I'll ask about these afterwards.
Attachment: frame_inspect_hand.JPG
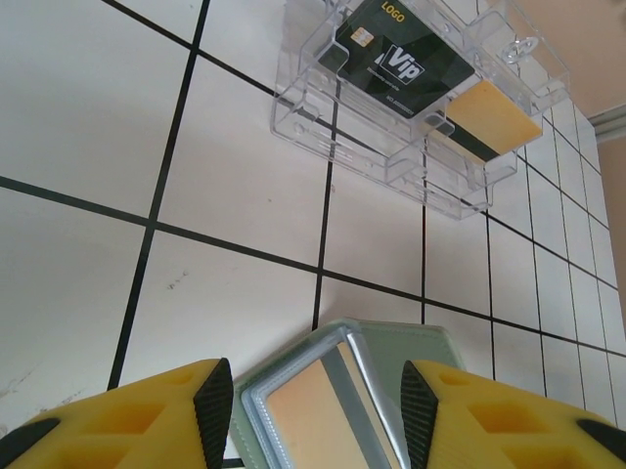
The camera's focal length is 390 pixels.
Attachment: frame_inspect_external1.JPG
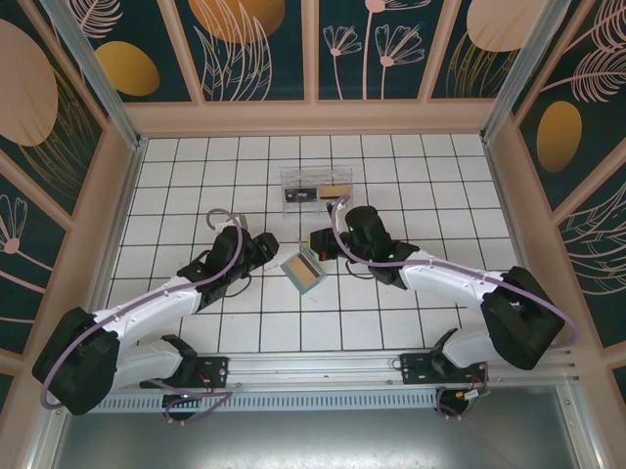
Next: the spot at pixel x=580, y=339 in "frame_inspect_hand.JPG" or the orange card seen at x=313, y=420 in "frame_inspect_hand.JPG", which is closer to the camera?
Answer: Looks like the orange card seen at x=313, y=420 in "frame_inspect_hand.JPG".
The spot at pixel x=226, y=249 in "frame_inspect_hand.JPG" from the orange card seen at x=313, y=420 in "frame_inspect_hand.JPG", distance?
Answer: It's about 9.8 centimeters.
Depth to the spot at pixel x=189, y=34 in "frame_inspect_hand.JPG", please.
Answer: I'd estimate 20.5 centimeters.
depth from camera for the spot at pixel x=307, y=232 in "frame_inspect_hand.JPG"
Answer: 23.0 centimeters.
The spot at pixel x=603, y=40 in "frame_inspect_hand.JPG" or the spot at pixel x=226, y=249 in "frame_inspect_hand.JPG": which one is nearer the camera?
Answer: The spot at pixel x=226, y=249 in "frame_inspect_hand.JPG".
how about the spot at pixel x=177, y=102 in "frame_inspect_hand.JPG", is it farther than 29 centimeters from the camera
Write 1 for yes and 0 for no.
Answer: 0
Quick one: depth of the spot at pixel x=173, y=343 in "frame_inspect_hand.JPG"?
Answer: About 17.0 centimeters from the camera.
